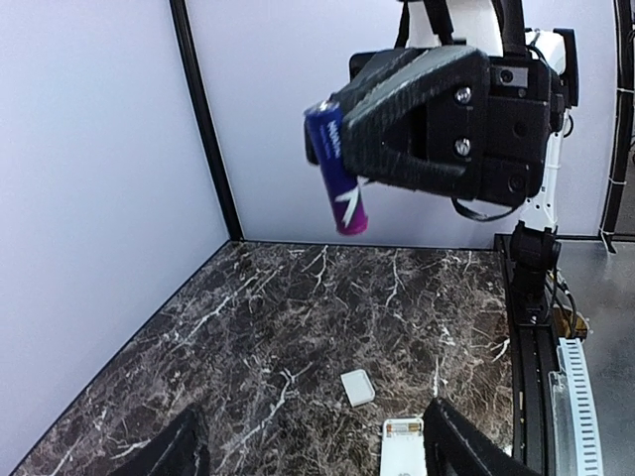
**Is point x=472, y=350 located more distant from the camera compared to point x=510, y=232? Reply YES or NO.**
NO

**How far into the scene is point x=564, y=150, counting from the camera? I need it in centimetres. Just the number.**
57.4

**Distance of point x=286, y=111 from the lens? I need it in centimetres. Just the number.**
79.1

